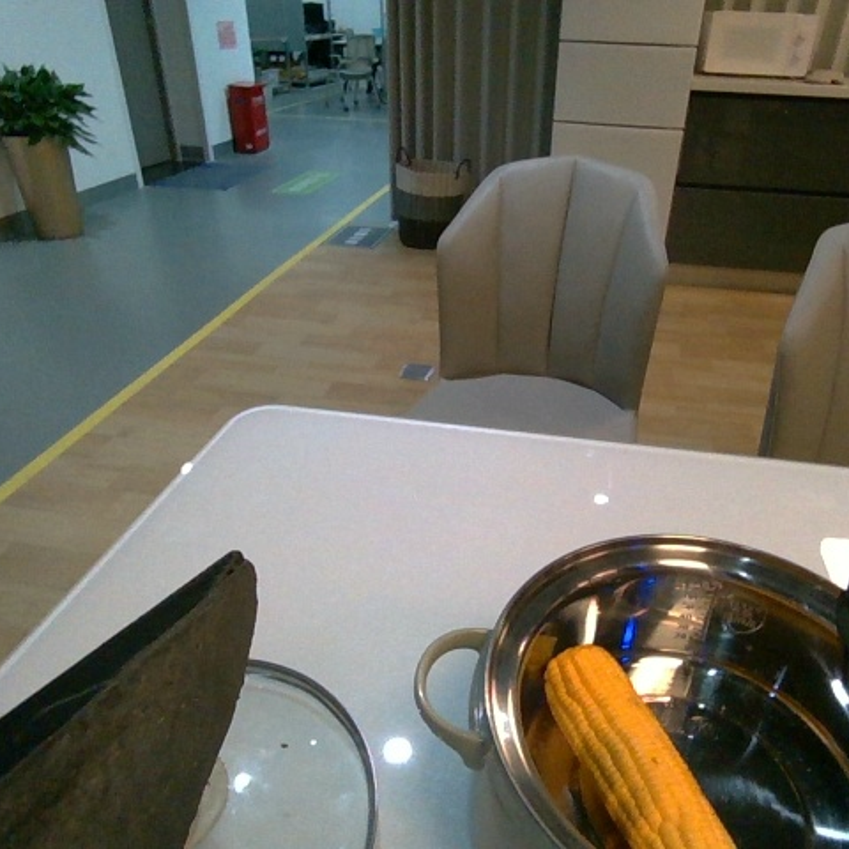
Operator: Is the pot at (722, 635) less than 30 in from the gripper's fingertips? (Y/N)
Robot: Y
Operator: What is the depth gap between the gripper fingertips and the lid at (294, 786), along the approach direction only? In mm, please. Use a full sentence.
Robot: Projected onto the approach axis, the distance from the fingertips to the lid at (294, 786) comes to 196 mm.
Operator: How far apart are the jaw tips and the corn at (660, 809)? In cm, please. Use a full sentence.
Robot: Measured at the fingertips, my distance to the corn at (660, 809) is 29.0 cm.
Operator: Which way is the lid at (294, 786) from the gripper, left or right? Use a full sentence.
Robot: In the photo, the lid at (294, 786) is found to the left of the gripper.
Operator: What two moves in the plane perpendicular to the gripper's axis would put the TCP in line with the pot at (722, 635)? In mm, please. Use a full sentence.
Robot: The in-plane displacement from the gripper axis to the pot at (722, 635) amounts to 142 mm to the right and 256 mm down.
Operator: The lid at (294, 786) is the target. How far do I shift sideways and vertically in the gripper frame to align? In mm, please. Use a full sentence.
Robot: The in-plane displacement from the gripper axis to the lid at (294, 786) amounts to 125 mm to the left and 344 mm down.
